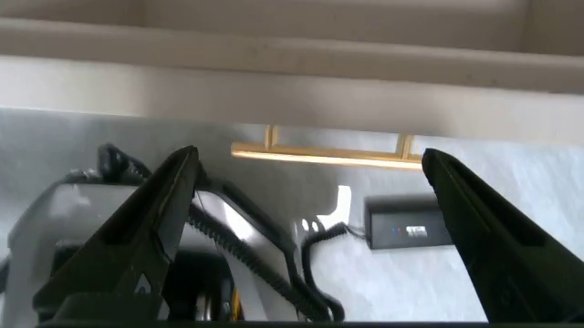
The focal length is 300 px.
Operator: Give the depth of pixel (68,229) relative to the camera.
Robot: 464 millimetres.
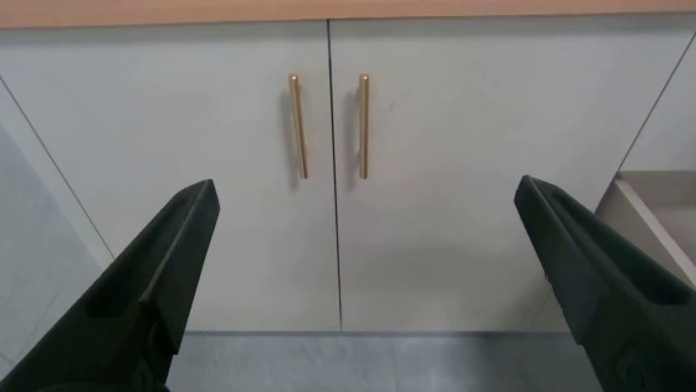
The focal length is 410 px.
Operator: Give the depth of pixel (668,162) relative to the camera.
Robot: 595 millimetres.
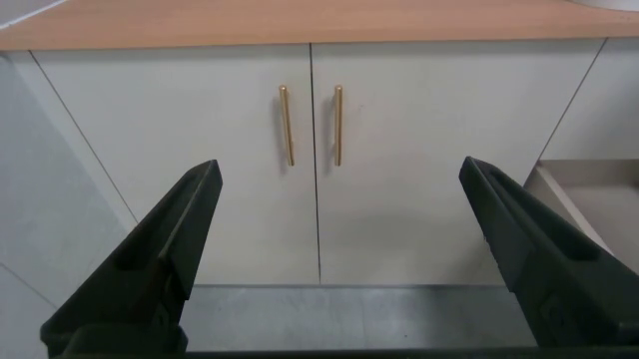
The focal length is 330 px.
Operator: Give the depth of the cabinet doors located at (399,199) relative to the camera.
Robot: 682 millimetres.
